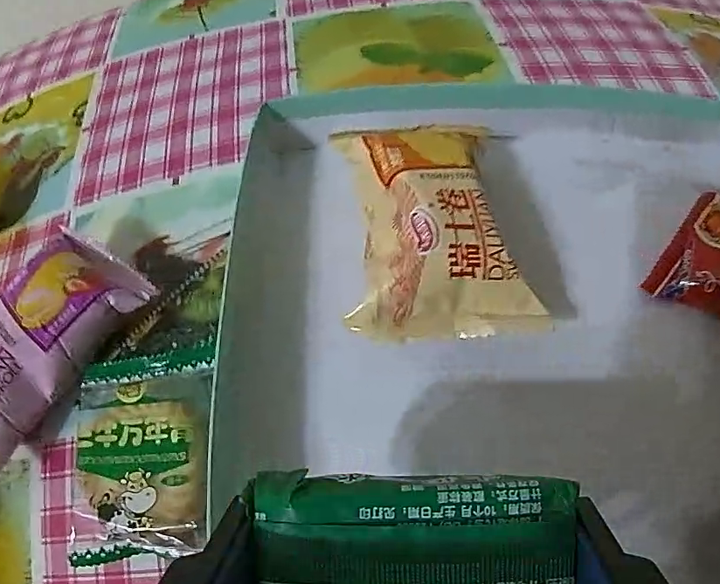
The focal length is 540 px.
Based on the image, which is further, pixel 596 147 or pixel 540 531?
pixel 596 147

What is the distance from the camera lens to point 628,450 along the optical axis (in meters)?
0.161

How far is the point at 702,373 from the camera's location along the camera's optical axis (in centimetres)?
17.2

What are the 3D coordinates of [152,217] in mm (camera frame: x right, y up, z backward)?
(-100, 38, -245)

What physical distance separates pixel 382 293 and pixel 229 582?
0.102 metres

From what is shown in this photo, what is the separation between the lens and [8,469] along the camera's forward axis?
0.185 meters

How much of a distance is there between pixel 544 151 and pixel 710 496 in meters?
0.167

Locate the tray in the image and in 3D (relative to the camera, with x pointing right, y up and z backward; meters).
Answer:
(271, 128), at (-0.040, 0.074, -0.233)

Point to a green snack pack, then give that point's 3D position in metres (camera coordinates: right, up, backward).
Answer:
(415, 573), at (0.010, -0.053, -0.091)

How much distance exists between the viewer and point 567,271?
202mm

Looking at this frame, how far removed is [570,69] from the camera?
0.270 metres

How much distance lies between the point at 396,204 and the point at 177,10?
0.889ft

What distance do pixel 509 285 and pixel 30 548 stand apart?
8.12 inches

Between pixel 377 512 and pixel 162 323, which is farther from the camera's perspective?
pixel 162 323

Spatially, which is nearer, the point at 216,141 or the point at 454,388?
the point at 454,388

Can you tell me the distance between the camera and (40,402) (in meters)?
0.181

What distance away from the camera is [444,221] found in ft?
0.548

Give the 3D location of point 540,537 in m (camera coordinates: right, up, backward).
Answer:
(0.034, -0.047, -0.091)

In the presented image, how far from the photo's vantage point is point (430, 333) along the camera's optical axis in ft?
0.555
